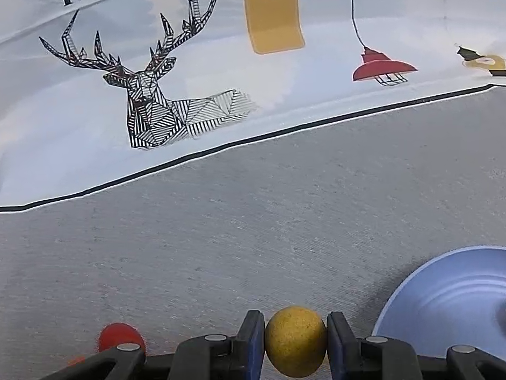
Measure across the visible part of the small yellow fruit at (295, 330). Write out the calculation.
Physical size ≈ 2.6 cm
Edges: (295, 305), (295, 377)
Size in pixels = 377 − 305 = 72 px
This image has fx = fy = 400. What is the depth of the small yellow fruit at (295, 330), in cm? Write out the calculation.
Distance from the camera = focal length × physical size / size in pixels = 400 × 2.6 / 72 = 14.4 cm
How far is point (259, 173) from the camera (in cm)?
32.4
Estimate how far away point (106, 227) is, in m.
0.29
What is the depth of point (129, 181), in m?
0.31
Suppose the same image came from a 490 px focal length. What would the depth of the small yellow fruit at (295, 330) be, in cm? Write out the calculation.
Distance from the camera = focal length × physical size / size in pixels = 490 × 2.6 / 72 = 17.7 cm
